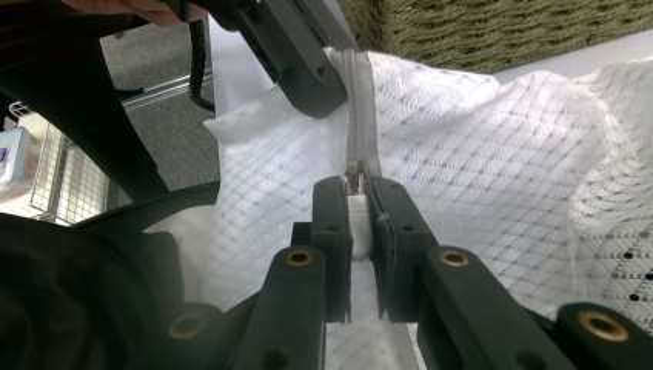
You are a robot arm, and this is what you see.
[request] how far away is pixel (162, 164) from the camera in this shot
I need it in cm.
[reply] About 111.7 cm
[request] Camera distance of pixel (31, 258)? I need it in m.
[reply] About 0.244 m
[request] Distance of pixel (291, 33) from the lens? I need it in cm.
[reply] About 10.6 cm
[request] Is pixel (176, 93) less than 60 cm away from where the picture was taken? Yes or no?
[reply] No
